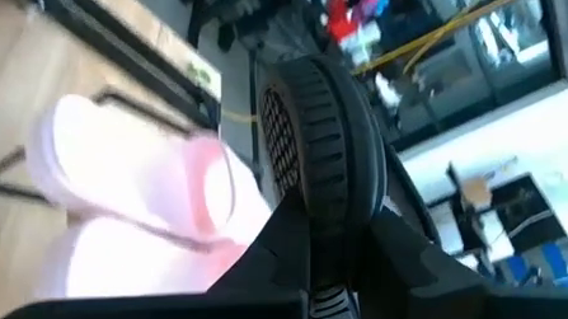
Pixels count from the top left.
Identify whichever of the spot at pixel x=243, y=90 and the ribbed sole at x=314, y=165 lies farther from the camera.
The spot at pixel x=243, y=90 is the farther one.
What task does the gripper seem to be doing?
Picking up or placing footwear
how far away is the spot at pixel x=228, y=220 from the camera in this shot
I'd say 36 centimetres.
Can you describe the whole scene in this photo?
A black gripper is holding a dark, ribbed object that looks like a shoe or slide, seen up close. Pale pink slides, brightly lit, are to the left over a light wood-toned surface. The background is a blurry, tilted indoor room with a white surface and assorted equipment.
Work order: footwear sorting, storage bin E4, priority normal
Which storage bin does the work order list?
The work order lists storage bin E4.
